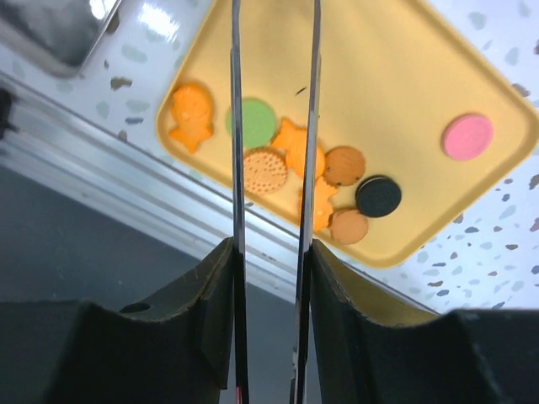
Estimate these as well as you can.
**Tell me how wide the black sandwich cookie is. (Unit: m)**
0.045

